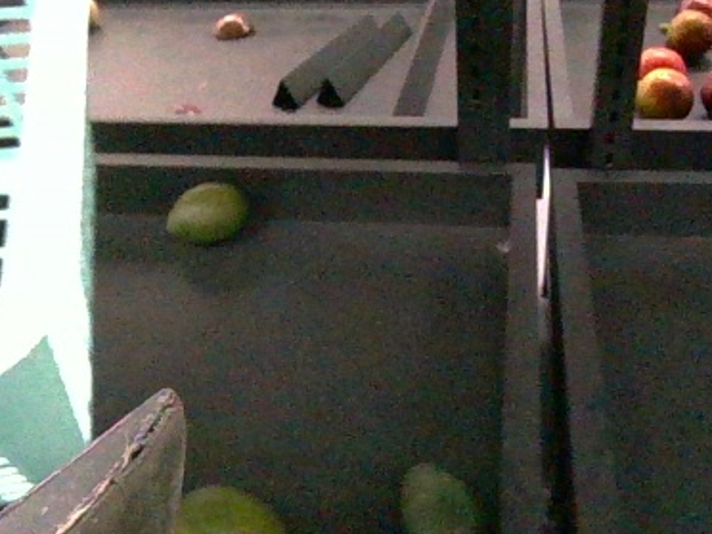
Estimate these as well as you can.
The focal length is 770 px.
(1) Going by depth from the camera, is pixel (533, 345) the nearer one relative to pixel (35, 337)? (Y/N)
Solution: N
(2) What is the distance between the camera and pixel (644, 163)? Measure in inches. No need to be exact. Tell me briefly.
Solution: Maybe 33 inches.
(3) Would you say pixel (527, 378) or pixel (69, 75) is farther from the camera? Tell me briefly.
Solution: Pixel (527, 378) is farther.
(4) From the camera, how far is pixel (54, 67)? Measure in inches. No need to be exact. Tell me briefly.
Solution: Around 11 inches.
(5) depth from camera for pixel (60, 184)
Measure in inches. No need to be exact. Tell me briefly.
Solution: It's roughly 10 inches from the lens.
